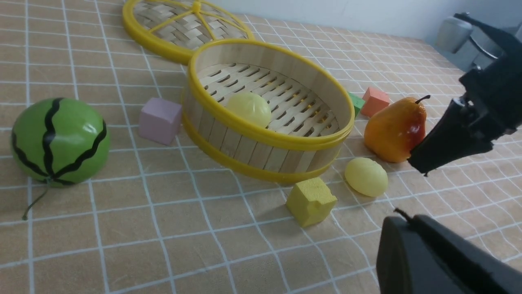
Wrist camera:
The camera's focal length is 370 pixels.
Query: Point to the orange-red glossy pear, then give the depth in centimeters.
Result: (393, 128), 50 centimeters
